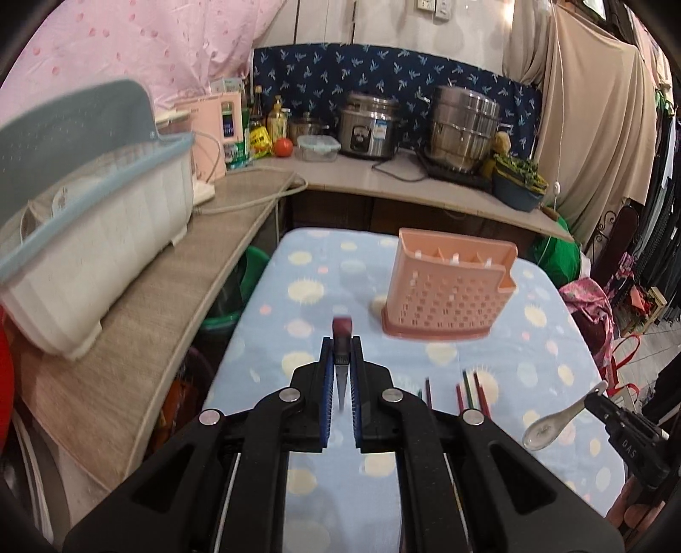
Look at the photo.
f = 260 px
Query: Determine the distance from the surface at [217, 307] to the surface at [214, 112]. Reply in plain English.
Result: ~50.6 centimeters
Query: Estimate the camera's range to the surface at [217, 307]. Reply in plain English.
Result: 59.8 centimeters or so.
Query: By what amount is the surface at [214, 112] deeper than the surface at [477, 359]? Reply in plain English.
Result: 17.9 centimeters more distance.
